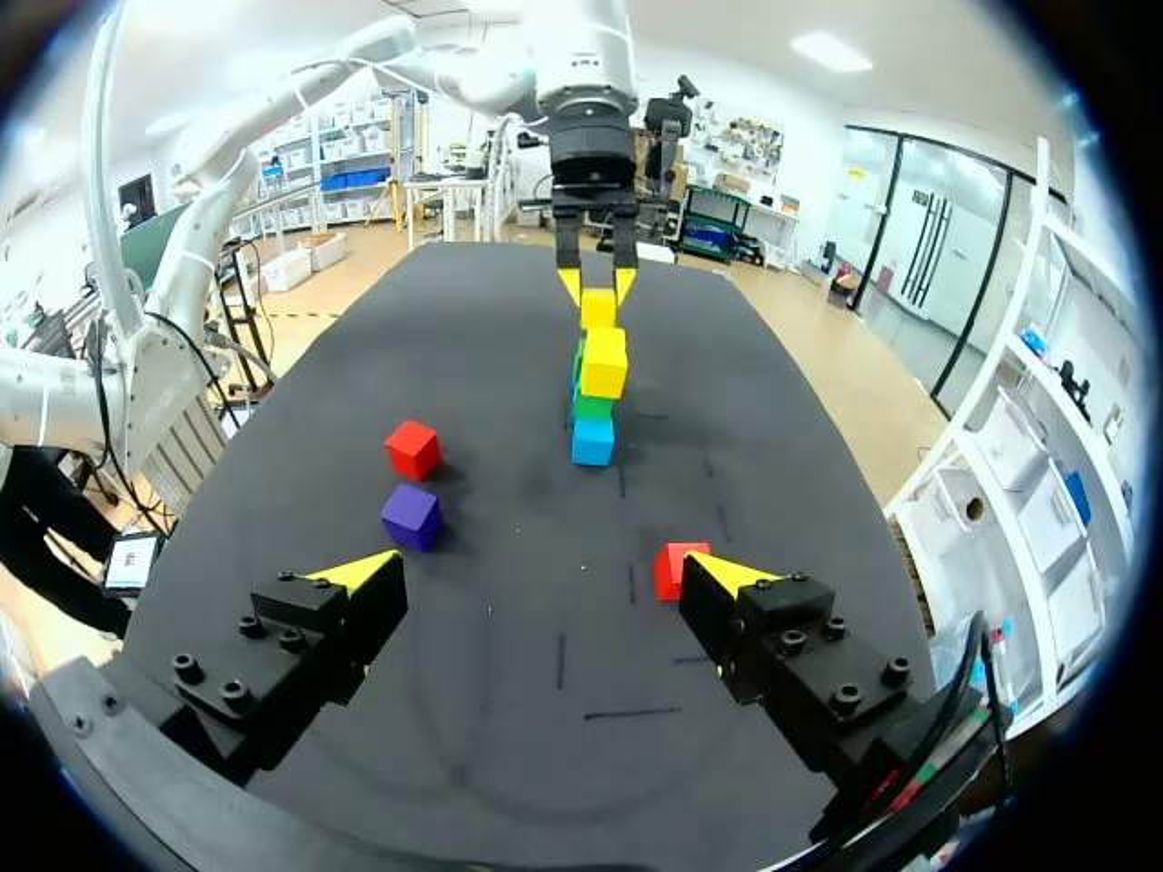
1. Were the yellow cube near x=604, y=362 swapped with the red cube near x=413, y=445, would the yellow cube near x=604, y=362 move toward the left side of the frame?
Yes.
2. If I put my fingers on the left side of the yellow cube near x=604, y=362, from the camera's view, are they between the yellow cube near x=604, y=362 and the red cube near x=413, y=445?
Yes.
